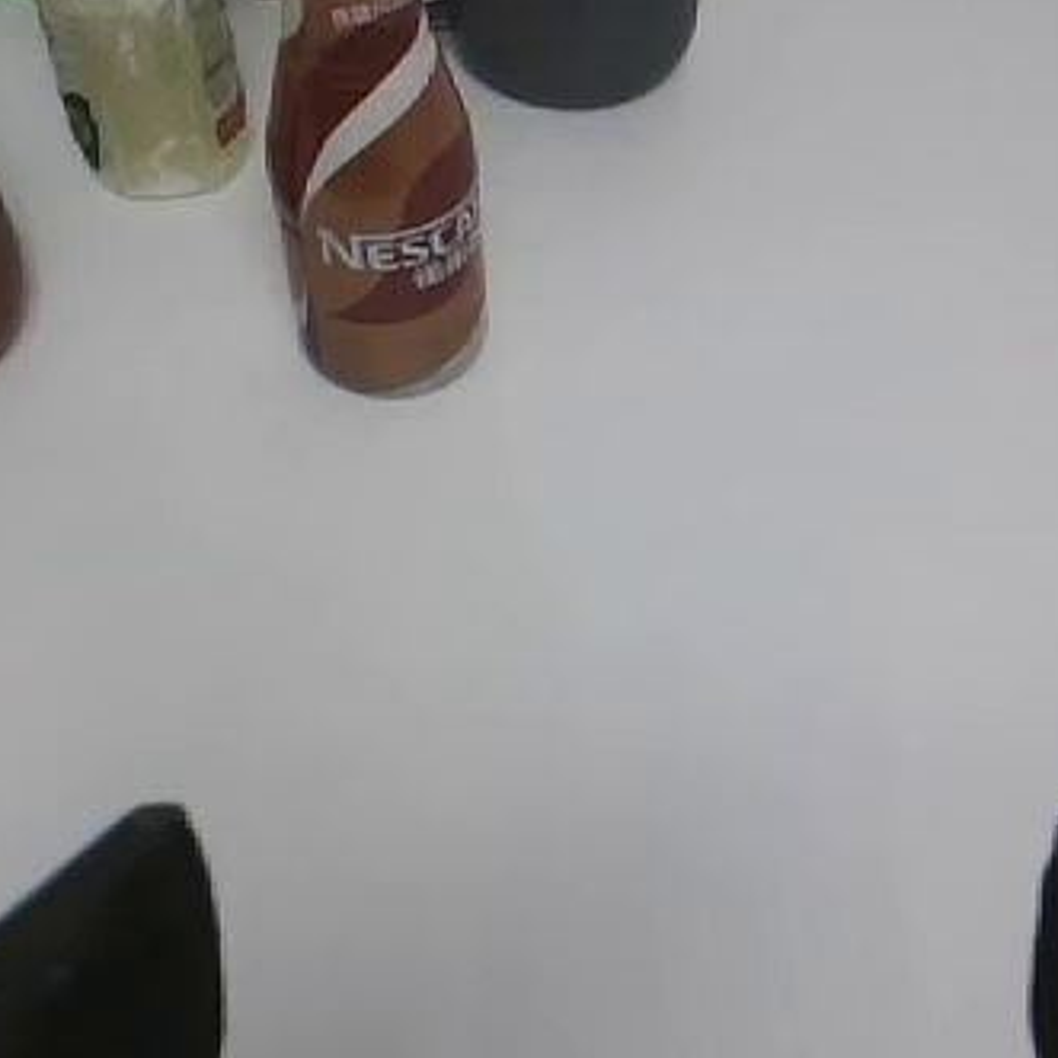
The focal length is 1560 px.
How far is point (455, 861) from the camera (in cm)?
37.2
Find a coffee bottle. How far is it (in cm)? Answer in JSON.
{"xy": [372, 148], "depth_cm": 38.0}
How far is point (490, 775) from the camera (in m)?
0.386
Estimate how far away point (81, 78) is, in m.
0.476
